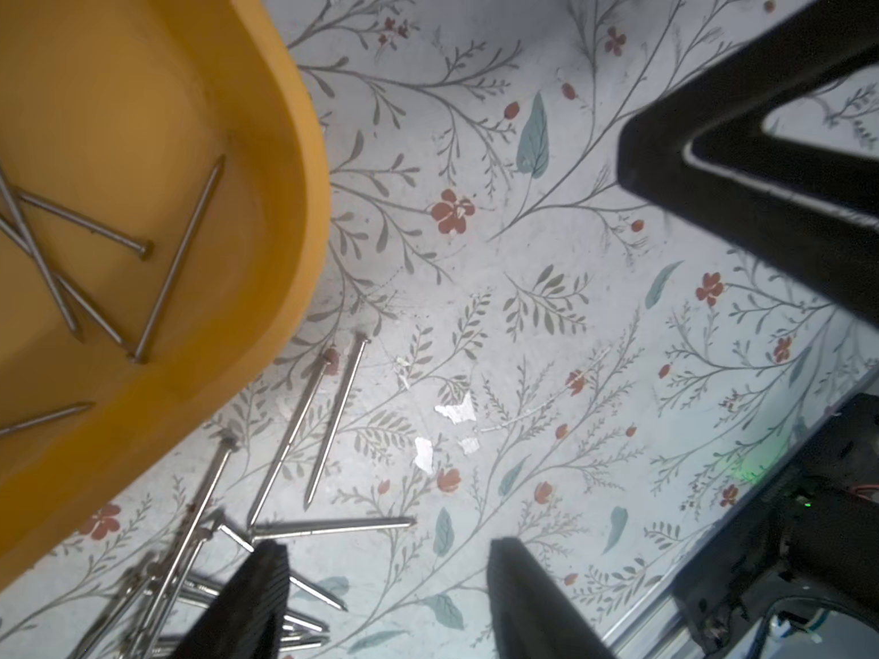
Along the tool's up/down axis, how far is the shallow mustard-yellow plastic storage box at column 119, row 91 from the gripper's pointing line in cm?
up by 10.0
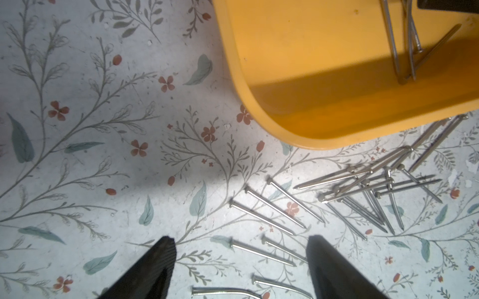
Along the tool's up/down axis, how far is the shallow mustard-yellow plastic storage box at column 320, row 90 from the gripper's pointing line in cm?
up by 6.4
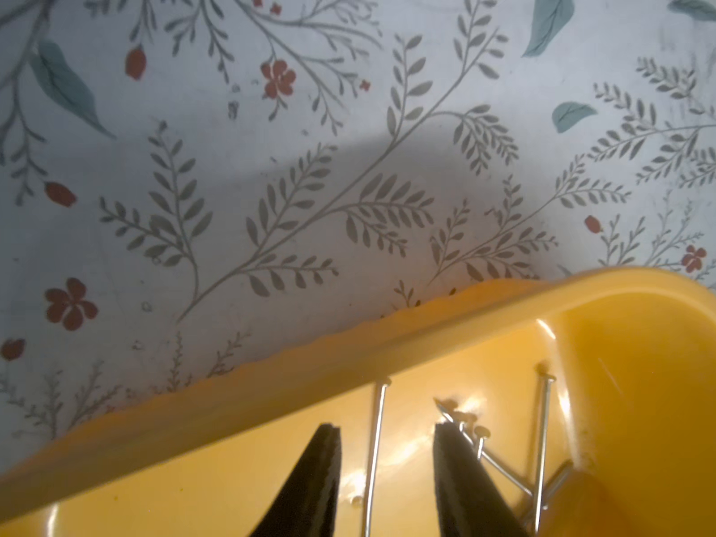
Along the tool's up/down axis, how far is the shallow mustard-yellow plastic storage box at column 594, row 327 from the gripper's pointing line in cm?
up by 1.5
